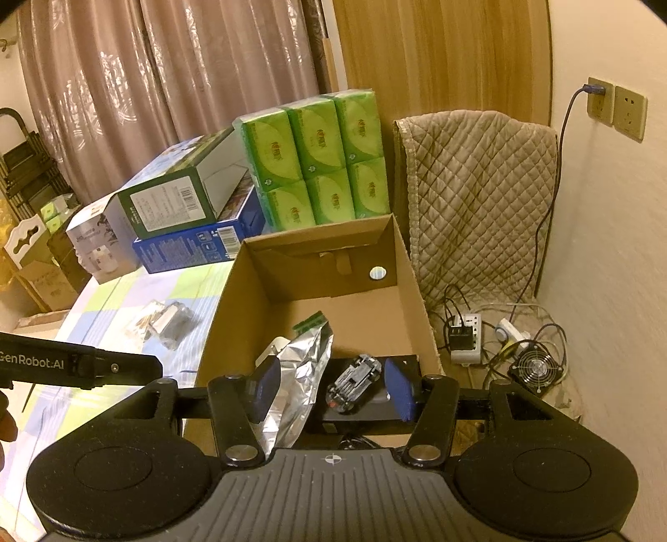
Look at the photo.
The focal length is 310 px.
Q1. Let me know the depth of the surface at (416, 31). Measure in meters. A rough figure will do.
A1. 0.46 m

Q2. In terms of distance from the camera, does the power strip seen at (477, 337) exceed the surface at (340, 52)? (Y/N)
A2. Y

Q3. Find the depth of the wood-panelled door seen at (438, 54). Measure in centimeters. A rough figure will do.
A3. 49 cm

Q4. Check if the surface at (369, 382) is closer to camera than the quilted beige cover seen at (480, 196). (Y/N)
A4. Y

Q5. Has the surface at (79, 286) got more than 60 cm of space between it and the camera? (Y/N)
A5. Y

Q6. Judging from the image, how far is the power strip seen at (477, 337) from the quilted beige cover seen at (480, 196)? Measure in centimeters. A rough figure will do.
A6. 34 cm

